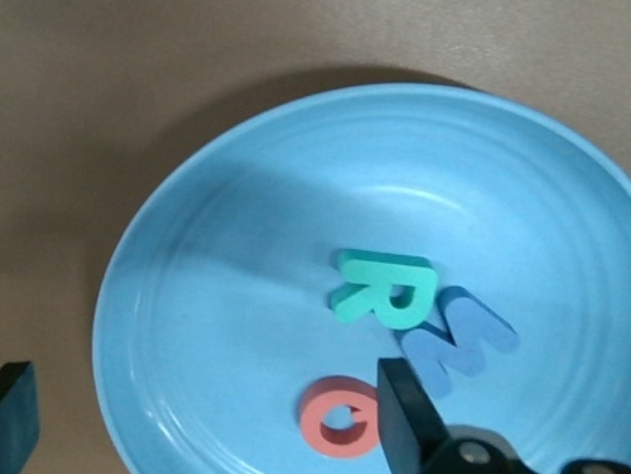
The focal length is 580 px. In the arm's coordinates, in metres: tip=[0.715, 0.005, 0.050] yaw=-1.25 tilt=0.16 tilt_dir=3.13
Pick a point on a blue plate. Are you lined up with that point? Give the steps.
Blue plate: pixel (218, 329)
Where the gripper would land: (221, 289)
Error right in the image ≈ -0.001 m
Error up in the image ≈ -0.016 m
Image right, in the arm's axes = (cos(yaw), sin(yaw)) = (cos(-1.25), sin(-1.25)) = (0.315, -0.949)
Image up, in the arm's axes = (-sin(yaw), cos(yaw)) = (0.949, 0.315)
Move = error right * image right + error up * image up = -0.001 * (0.315, -0.949) + (-0.016) * (0.949, 0.315) = (-0.015, -0.004) m
Target = tip + move = (0.715, 0.005) + (-0.015, -0.004) = (0.700, 0.001) m
Length of the move = sqrt((-0.015)^2 + (-0.004)^2) = 0.016 m
Lined up (within 0.02 m)? 0.016 < 0.02, so yes
